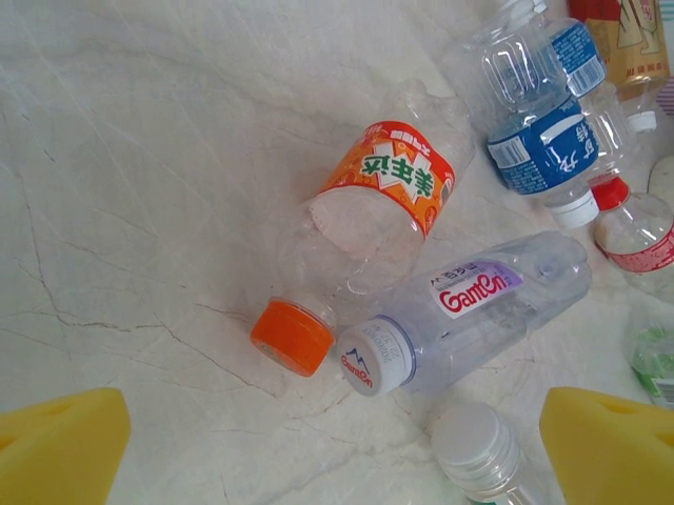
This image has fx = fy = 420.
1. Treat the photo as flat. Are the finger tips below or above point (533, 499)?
Above
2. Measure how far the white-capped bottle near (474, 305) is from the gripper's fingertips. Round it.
Approx. 5 in
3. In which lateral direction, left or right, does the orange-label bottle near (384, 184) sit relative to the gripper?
Right
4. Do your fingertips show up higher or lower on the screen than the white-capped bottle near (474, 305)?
Lower
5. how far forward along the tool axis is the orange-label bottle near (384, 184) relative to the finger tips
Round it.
Approx. 4 in
